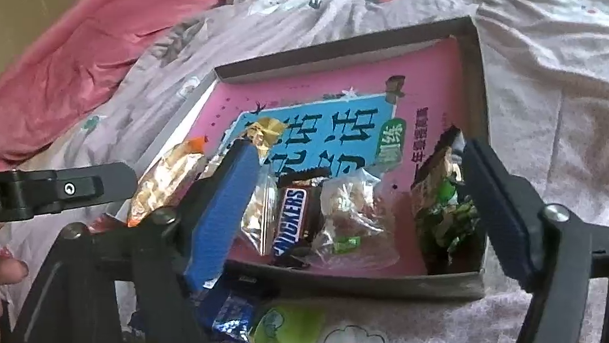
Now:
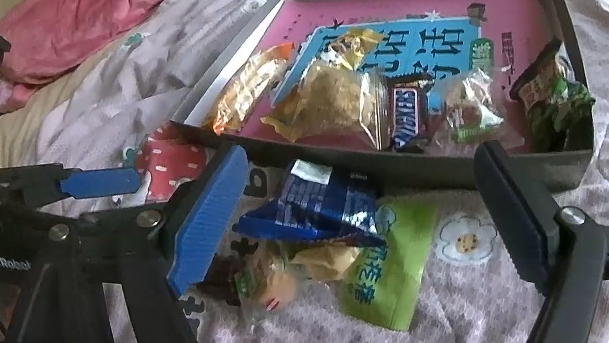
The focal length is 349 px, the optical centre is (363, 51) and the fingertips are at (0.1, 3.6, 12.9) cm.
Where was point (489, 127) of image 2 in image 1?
[363, 240]
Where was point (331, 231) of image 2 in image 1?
[209, 335]
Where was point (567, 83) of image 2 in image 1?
[457, 186]
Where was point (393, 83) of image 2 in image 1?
[292, 180]
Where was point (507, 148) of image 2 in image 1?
[379, 266]
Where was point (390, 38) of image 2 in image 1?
[303, 124]
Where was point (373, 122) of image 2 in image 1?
[259, 227]
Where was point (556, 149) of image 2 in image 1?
[436, 270]
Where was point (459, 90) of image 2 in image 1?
[334, 199]
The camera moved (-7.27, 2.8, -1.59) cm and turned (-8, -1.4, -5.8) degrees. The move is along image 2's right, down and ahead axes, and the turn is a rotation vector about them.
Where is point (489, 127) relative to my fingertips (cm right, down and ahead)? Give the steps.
Match in image 1: (363, 240)
Lens distortion: too large to triangulate
Estimated depth ~ 17.6 cm
Right of the camera ~ 6.8 cm
Down from the camera ~ 4.1 cm
From the fingertips = (right, down, depth) - fingertips = (6.8, 4.1, 17.6) - (0.1, 3.6, 12.9) = (6.7, 0.5, 4.7) cm
Between the fingers? no
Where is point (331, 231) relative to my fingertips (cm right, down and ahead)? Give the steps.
Match in image 1: (209, 335)
Lens distortion: too large to triangulate
Estimated depth ~ 15.2 cm
Right of the camera ~ -1.5 cm
Down from the camera ~ 8.7 cm
From the fingertips = (right, down, depth) - fingertips = (-1.5, 8.7, 15.2) - (0.1, 3.6, 12.9) = (-1.6, 5.1, 2.3) cm
Between the fingers? no
